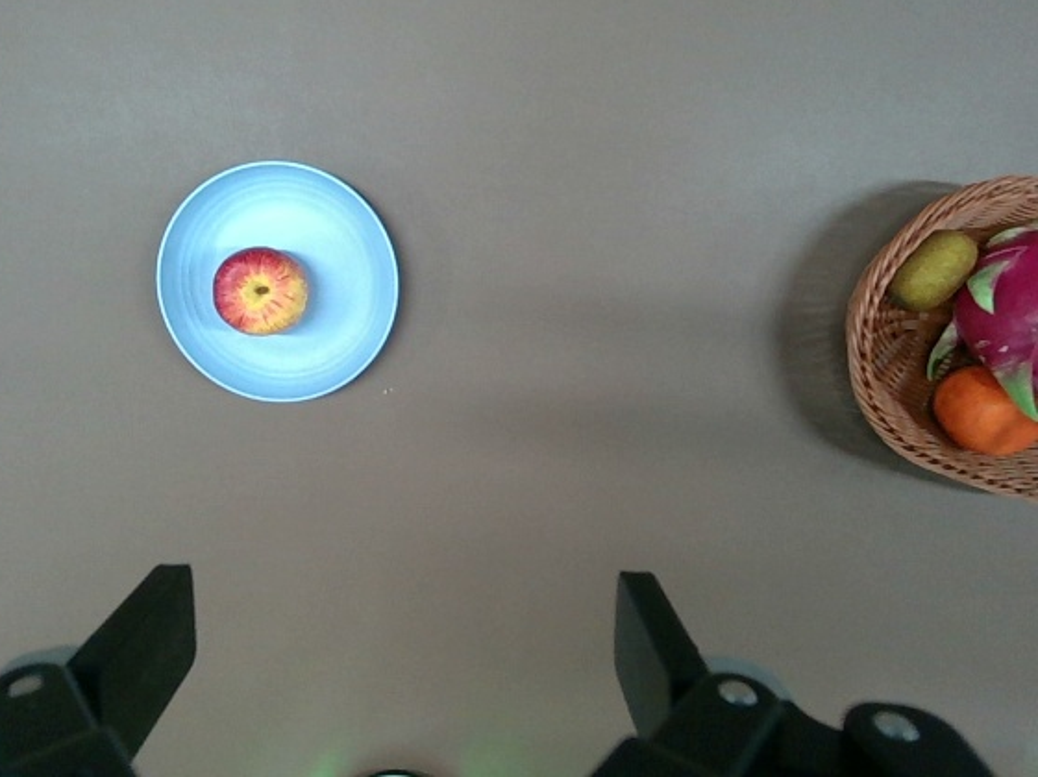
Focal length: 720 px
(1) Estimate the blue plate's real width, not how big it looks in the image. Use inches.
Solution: roughly 7.8 inches
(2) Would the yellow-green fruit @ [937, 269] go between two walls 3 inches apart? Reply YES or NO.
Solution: YES.
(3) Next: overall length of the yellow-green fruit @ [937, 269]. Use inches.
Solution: Around 2.8 inches, longest side.
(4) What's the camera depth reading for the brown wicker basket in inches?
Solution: It's 24.1 inches away.
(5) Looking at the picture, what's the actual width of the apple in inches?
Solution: 2.8 inches, roughly.
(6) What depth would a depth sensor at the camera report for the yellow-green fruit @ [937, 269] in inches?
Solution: Estimated at 21.9 inches.
